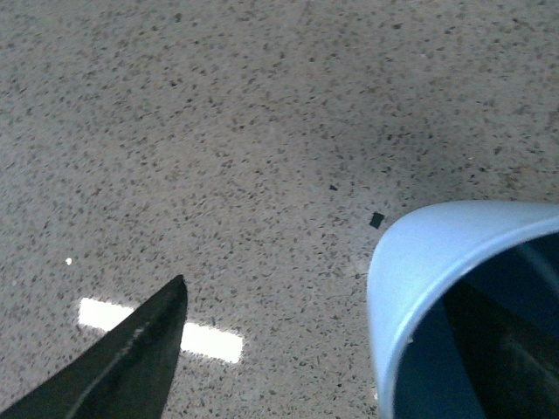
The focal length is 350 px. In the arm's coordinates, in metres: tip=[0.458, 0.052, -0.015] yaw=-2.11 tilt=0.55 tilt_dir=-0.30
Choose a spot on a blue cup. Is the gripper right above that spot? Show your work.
Blue cup: at (410, 271)
Spot straight below the gripper: (315, 260)
Offset right in the picture ≈ 0.025 m
Offset up in the picture ≈ 0.009 m, ignoring height (the point only appears below the landing spot because of the viewpoint)
Picture right, in the arm's axes = (cos(yaw), sin(yaw)) = (cos(-2.11), sin(-2.11)) = (-0.513, -0.858)
Picture up, in the arm's axes = (-sin(yaw), cos(yaw)) = (0.858, -0.513)
Move = offset right · picture right + offset up · picture up = 0.025 · (-0.513, -0.858) + 0.009 · (0.858, -0.513) = (-0.005, -0.026) m
Target = tip + move = (0.458, 0.052) + (-0.005, -0.026) = (0.453, 0.026) m
Distance to move = √((-0.005)² + (-0.026)²) = 0.026 m
Lined up (within 0.02 m)? 0.026 ≥ 0.02, so no
